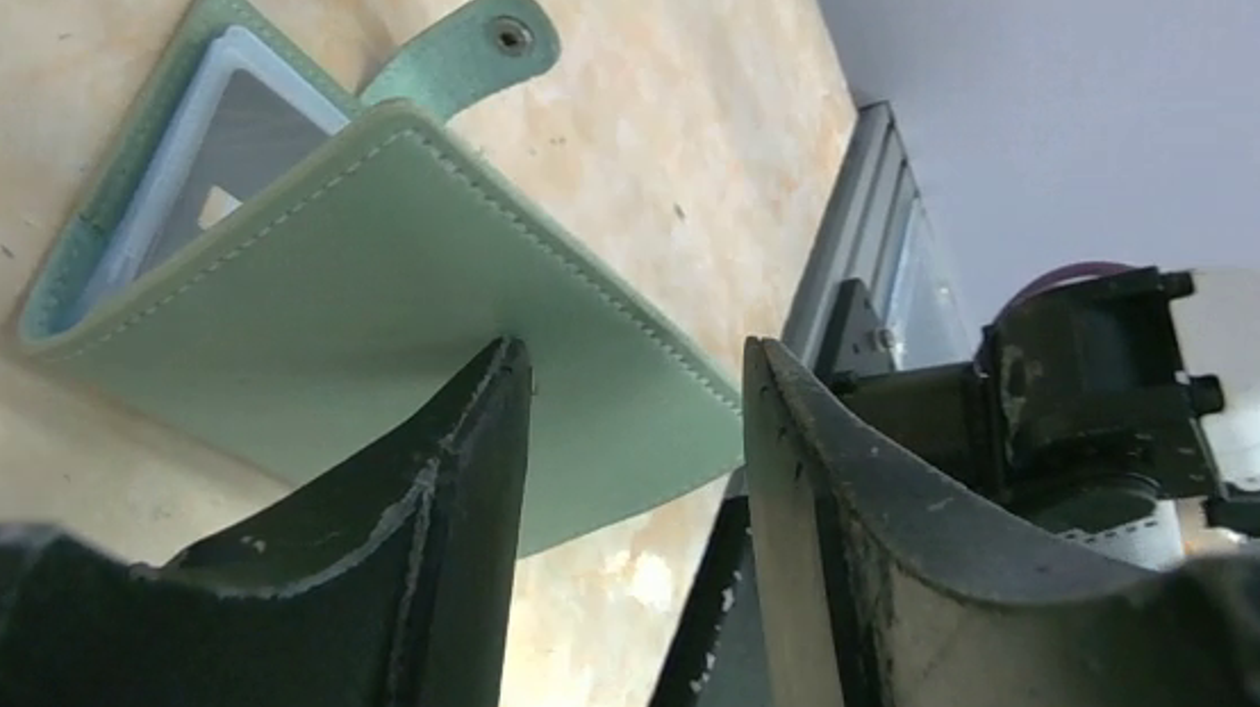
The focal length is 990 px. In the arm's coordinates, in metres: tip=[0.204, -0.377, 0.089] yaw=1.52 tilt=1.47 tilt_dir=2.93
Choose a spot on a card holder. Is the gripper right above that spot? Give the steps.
Card holder: at (392, 260)
Spot straight below the gripper: (615, 363)
Error right in the picture ≈ -0.036 m
Error up in the picture ≈ 0.005 m
Picture right, in the arm's axes = (cos(yaw), sin(yaw)) = (cos(1.52), sin(1.52)) = (0.051, 0.999)
Picture up, in the arm's axes = (-sin(yaw), cos(yaw)) = (-0.999, 0.051)
Move = error right × picture right + error up × picture up = -0.036 × (0.051, 0.999) + 0.005 × (-0.999, 0.051) = (-0.007, -0.036) m
Target = tip + move = (0.204, -0.377) + (-0.007, -0.036) = (0.197, -0.413) m
Distance to move = √((-0.007)² + (-0.036)²) = 0.037 m
Lined up (within 0.02 m)? 0.037 ≥ 0.02, so no
